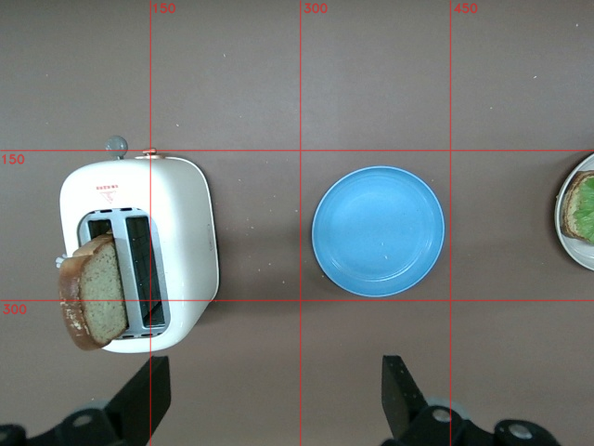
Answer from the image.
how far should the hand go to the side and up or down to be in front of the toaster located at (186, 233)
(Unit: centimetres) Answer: 12.4 centimeters left and 3.2 centimeters up
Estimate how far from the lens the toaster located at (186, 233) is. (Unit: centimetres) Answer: 42.0 centimeters
